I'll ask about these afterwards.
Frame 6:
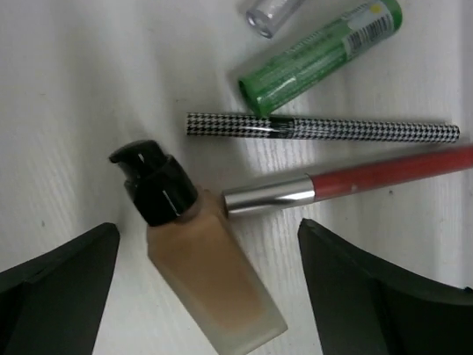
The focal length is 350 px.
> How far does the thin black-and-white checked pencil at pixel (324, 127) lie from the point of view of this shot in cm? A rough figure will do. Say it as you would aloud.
fifteen centimetres
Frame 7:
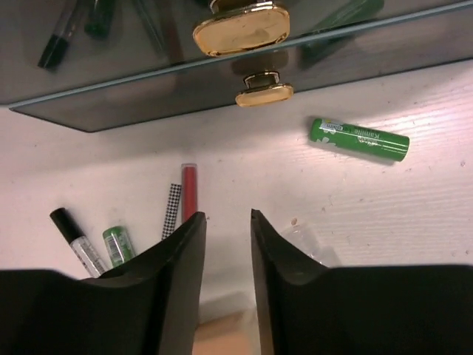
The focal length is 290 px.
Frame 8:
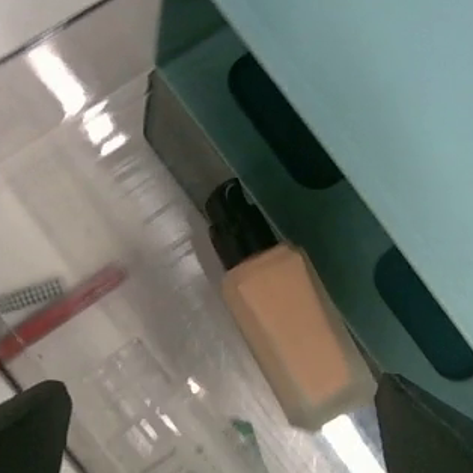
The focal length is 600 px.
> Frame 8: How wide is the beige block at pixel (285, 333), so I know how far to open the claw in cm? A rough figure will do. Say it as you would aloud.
four centimetres
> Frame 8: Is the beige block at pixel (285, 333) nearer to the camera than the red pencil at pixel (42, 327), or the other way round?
the beige block
